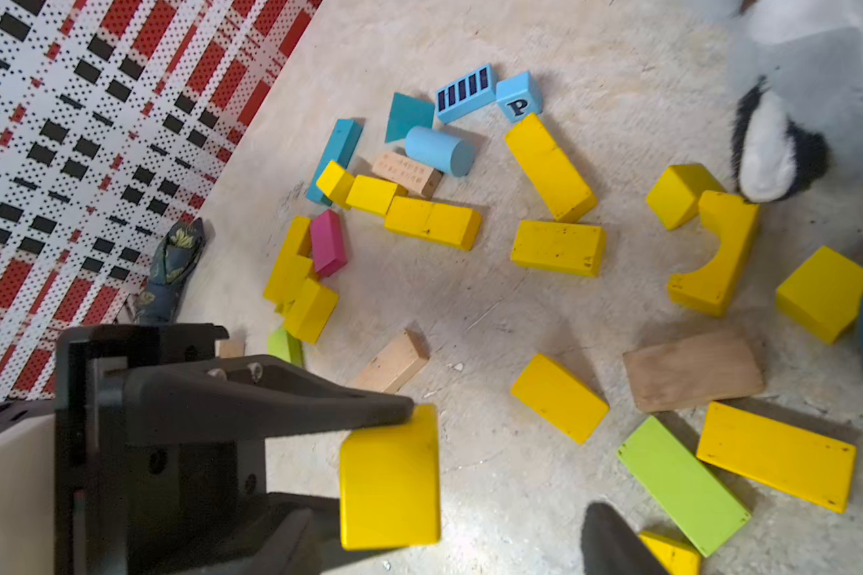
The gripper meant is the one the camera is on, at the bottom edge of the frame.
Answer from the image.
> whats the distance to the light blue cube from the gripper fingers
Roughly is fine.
32 cm
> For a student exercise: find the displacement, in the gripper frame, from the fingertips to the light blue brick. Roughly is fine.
1 cm to the right, 6 cm up, 37 cm forward
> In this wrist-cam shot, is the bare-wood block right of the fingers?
no
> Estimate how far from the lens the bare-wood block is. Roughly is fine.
41 cm
